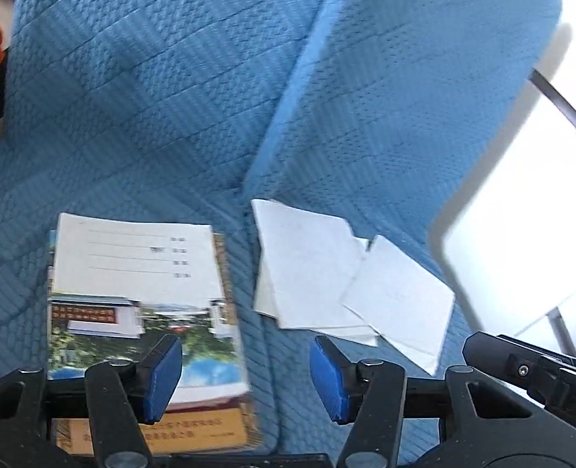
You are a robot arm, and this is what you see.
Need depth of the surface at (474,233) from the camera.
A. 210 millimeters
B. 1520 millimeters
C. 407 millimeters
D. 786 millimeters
D
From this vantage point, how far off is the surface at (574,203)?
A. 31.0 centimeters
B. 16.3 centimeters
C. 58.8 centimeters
C
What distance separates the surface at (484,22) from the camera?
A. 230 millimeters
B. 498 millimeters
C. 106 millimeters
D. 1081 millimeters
B
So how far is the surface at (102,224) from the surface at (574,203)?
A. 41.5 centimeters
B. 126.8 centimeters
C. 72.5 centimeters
C
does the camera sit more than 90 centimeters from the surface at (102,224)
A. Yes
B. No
B
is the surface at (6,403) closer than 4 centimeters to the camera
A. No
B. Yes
A
